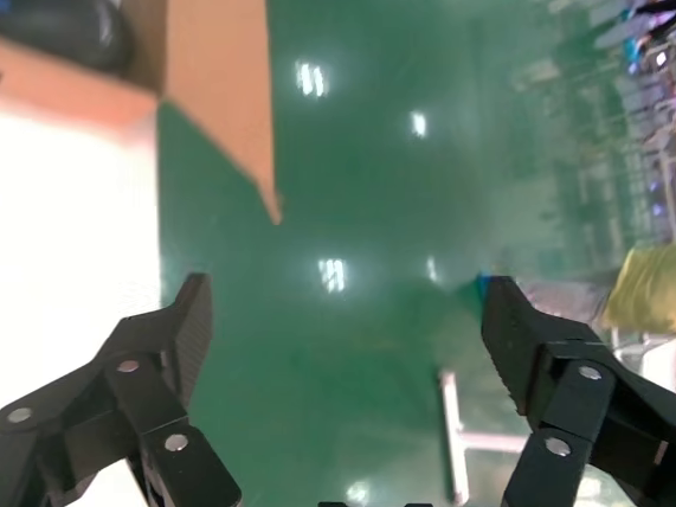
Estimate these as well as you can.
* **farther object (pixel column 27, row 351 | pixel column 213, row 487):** Pixel column 27, row 351
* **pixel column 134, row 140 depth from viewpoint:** 32 centimeters
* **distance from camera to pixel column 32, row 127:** 28 centimeters
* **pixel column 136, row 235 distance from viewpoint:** 31 centimeters
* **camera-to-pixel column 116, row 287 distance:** 30 centimeters
